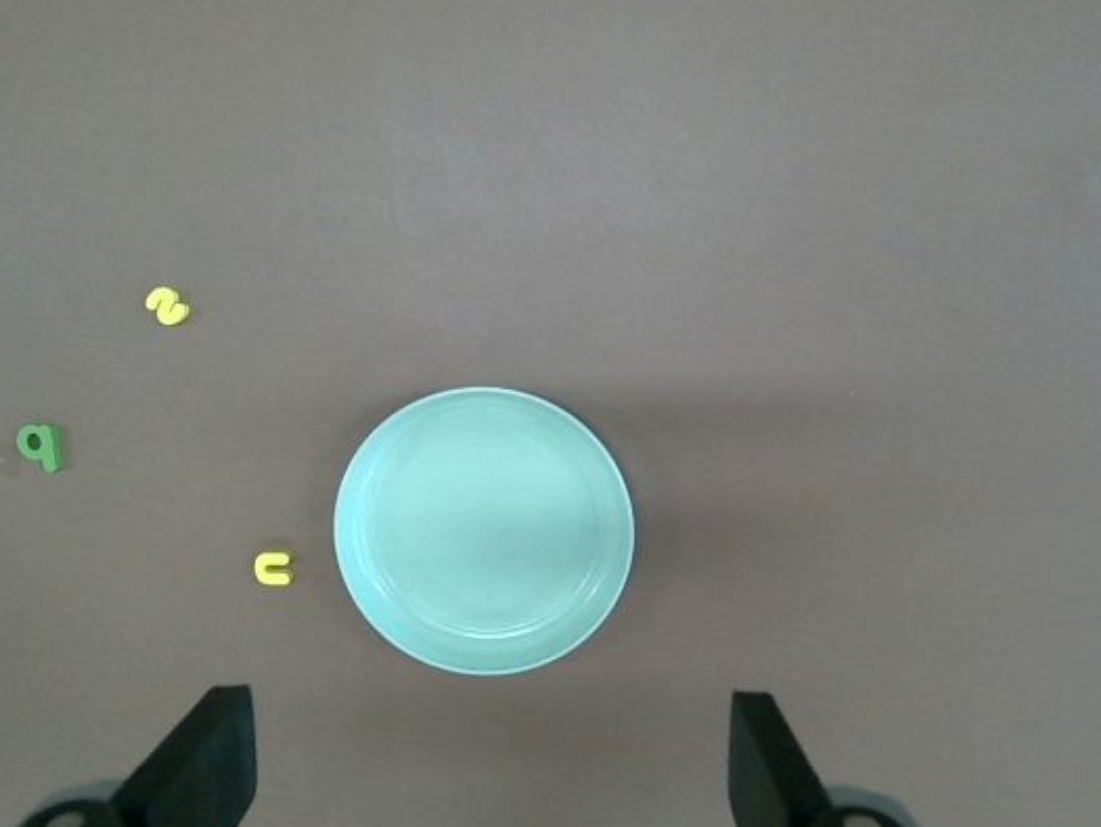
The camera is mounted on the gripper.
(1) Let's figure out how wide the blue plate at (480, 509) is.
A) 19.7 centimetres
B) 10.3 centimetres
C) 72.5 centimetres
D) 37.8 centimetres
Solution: A)
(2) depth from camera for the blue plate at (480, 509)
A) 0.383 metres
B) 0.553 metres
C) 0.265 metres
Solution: B)
